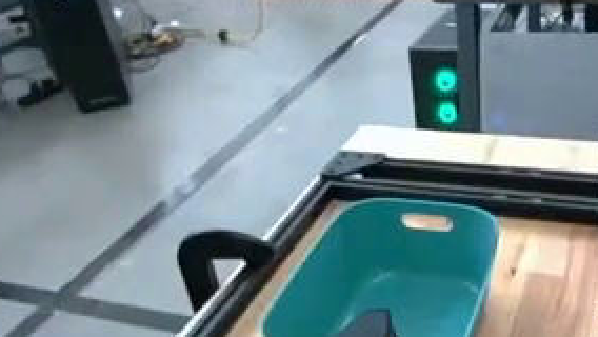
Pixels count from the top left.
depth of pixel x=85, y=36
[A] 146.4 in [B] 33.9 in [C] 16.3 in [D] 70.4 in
A
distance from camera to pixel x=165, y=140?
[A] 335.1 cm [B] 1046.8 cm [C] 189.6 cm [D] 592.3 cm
A
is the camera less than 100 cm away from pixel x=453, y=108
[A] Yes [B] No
B
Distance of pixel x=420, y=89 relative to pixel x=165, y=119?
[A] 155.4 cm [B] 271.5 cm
A
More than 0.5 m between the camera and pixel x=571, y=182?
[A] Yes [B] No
A
